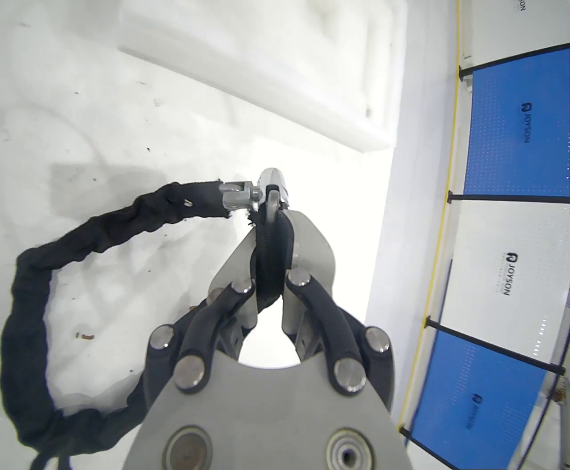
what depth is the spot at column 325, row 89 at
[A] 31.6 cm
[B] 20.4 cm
B

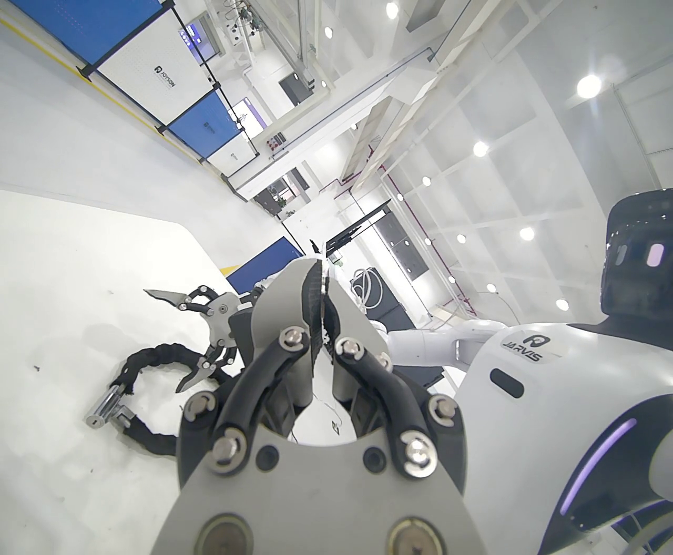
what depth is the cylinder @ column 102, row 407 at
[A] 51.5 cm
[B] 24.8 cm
B

